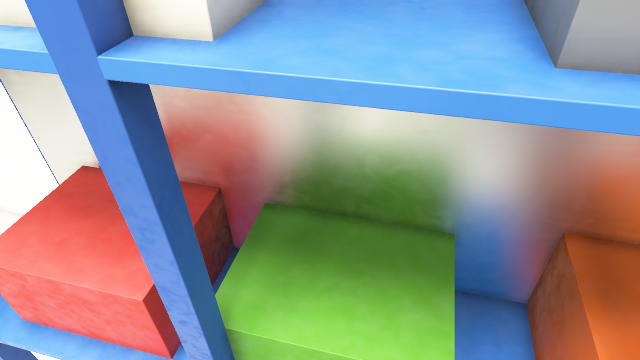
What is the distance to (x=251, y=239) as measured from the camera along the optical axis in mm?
987

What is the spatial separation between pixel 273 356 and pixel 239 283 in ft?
0.56

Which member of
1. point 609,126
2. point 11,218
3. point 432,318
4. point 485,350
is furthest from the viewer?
point 11,218

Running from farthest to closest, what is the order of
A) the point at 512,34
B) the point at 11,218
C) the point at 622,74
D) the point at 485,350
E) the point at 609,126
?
1. the point at 11,218
2. the point at 485,350
3. the point at 512,34
4. the point at 622,74
5. the point at 609,126

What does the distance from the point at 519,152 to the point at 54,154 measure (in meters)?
1.26

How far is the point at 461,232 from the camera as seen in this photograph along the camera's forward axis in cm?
97.9

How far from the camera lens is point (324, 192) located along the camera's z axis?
3.321 ft

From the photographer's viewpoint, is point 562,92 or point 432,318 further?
point 432,318

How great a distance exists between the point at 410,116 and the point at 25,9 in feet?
2.10

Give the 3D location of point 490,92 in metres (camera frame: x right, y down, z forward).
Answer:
(0.134, -0.069, 0.315)

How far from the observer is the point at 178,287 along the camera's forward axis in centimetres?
62.9

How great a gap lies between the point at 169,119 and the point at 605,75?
2.955 feet

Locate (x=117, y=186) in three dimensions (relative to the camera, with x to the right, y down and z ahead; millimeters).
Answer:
(-258, 8, 509)

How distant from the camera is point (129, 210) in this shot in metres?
0.53

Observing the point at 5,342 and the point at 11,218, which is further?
the point at 11,218

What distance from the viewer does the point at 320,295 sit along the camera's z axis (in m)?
0.86

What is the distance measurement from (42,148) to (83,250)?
0.46m

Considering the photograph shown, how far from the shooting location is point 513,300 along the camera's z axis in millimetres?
1082

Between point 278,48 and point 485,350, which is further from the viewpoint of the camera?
point 485,350

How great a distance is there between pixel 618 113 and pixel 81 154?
1.26 m

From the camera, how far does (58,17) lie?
0.37m

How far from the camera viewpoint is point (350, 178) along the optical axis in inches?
37.89

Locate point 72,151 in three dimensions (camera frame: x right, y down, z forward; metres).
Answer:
(-0.720, -0.083, 1.164)
